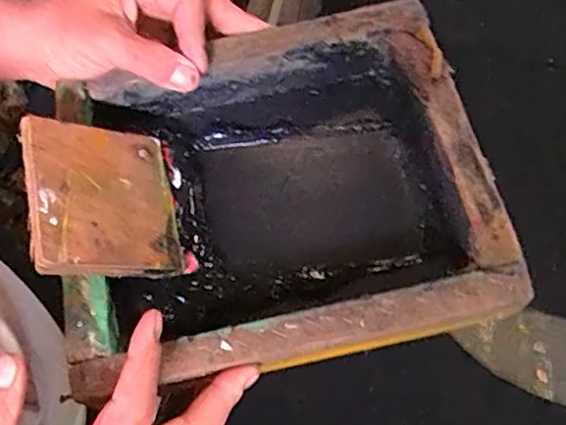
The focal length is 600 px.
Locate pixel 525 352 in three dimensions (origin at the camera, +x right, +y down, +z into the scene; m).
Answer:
(0.207, 0.120, 0.520)

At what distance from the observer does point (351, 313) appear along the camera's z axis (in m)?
0.345

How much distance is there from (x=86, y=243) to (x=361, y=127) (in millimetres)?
214

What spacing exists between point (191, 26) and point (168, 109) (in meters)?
0.070

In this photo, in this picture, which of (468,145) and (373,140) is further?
(373,140)

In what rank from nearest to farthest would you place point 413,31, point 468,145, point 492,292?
point 492,292 → point 468,145 → point 413,31

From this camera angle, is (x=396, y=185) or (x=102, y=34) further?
(x=396, y=185)

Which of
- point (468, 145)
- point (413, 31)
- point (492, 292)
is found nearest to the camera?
point (492, 292)

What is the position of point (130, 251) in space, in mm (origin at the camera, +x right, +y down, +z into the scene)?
(-93, 24, 368)

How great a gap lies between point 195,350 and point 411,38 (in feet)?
0.840

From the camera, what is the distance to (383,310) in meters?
0.347

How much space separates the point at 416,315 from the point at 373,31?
0.203 meters

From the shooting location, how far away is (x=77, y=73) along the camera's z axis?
1.283 feet

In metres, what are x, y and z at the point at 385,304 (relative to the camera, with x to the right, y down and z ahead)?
(0.059, 0.053, 0.348)

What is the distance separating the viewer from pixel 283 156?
0.447 m

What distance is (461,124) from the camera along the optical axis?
38.9 cm

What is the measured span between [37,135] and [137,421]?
18.2 centimetres

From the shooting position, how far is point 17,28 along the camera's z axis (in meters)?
0.385

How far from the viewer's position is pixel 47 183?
1.170 feet

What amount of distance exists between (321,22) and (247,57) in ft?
0.191

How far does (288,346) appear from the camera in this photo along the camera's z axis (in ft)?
1.128

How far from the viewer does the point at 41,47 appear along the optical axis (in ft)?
1.269
